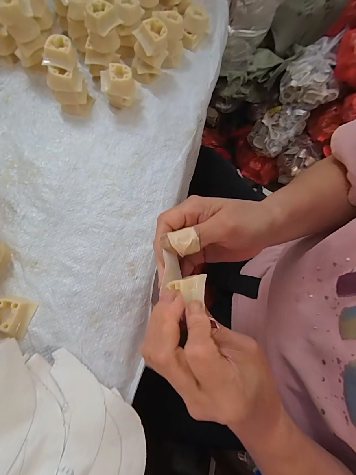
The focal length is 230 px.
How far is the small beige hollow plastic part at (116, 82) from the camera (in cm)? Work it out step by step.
Edge pixels: (100, 82), (135, 82)
Actual size: about 4.9 cm
Size in pixels = 135 - 100 = 35 px
Depth = focal length * actual size / size in pixels = 230 * 4.9 / 35 = 32.2 cm
